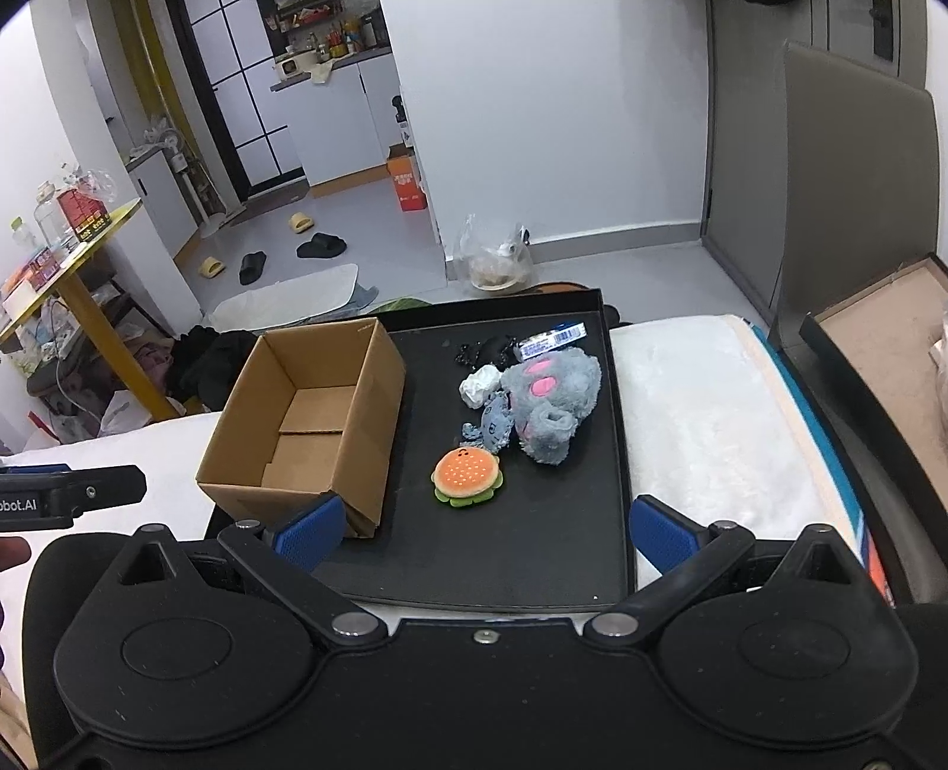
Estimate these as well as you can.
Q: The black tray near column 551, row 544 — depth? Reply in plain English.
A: The black tray near column 551, row 544 is at a depth of 34.5cm.
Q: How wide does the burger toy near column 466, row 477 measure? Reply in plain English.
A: The span of the burger toy near column 466, row 477 from edge to edge is 5.8cm.
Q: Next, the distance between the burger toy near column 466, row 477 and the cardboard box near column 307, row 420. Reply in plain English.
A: The cardboard box near column 307, row 420 lies at a distance from the burger toy near column 466, row 477 of about 21.1cm.
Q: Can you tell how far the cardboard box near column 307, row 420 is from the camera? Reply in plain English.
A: Relative to the camera, the cardboard box near column 307, row 420 sits at a depth of 46.6cm.
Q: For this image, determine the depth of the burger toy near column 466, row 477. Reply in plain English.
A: Looking through the camera, the burger toy near column 466, row 477 is about 36.9cm away.
